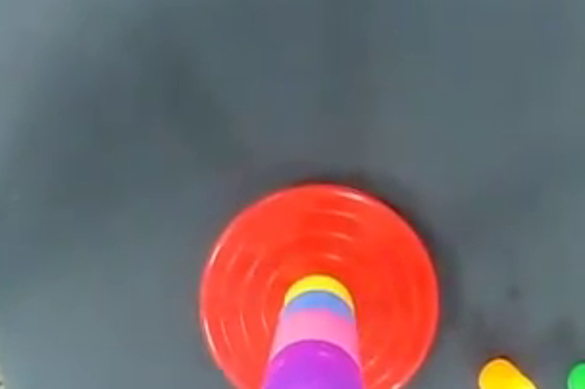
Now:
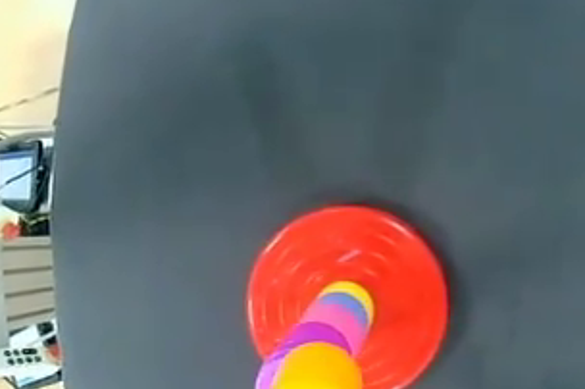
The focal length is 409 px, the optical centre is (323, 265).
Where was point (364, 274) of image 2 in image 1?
[331, 262]
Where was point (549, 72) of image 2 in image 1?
[488, 0]
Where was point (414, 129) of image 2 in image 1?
[354, 85]
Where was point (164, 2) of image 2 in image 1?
[52, 12]
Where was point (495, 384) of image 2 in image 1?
[505, 349]
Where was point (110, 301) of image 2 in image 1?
[55, 358]
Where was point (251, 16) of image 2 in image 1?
[146, 2]
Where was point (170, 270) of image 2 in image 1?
[110, 308]
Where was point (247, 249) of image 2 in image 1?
[190, 263]
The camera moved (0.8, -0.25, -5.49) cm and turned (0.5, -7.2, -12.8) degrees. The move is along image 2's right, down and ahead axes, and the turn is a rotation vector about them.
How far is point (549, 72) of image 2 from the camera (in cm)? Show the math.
Match in image 1: (488, 0)
Lens distortion: too large to triangulate
Depth ~ 30.2 cm
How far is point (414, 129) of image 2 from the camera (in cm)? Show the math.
Match in image 1: (354, 85)
Lens distortion: too large to triangulate
Depth ~ 33.1 cm
